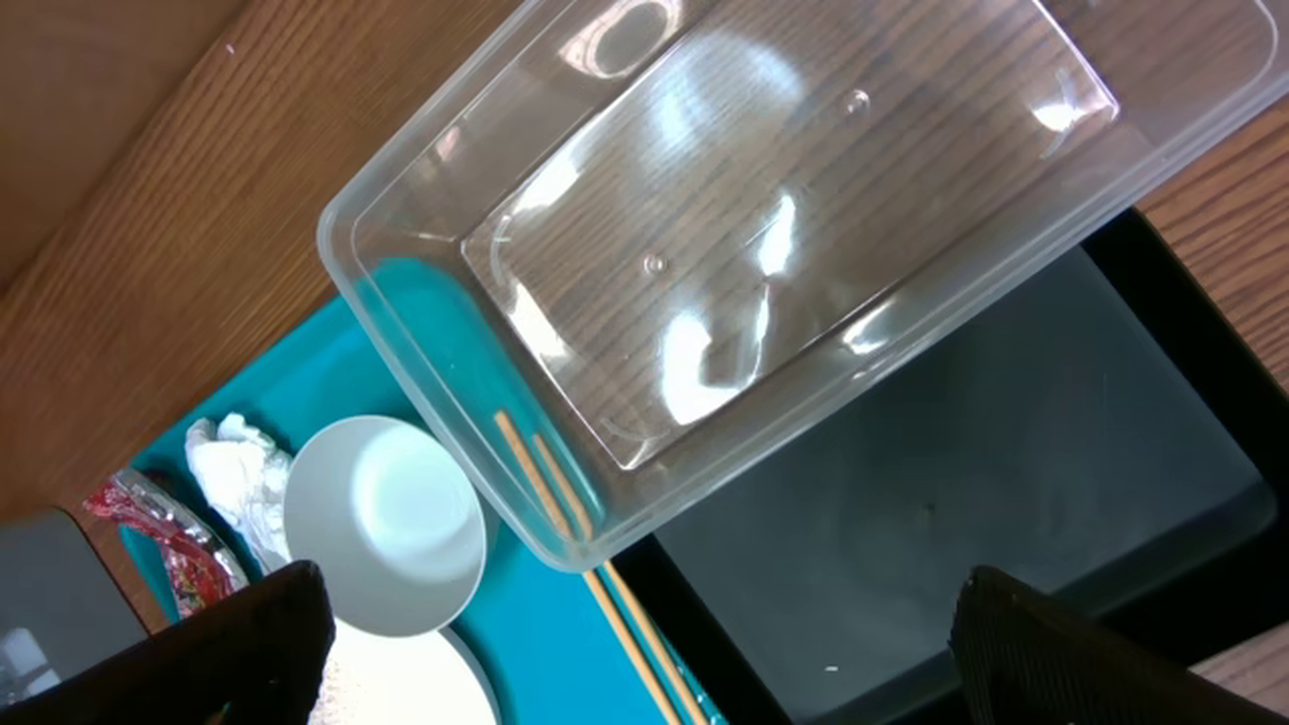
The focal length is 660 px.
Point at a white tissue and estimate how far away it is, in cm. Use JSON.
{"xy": [238, 464], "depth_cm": 38.4}
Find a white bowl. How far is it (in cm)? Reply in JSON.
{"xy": [383, 512], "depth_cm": 38.7}
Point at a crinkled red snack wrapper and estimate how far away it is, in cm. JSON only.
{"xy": [131, 502], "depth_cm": 39.2}
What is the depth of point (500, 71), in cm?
25.3
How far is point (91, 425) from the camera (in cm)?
44.5
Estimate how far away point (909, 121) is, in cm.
30.4
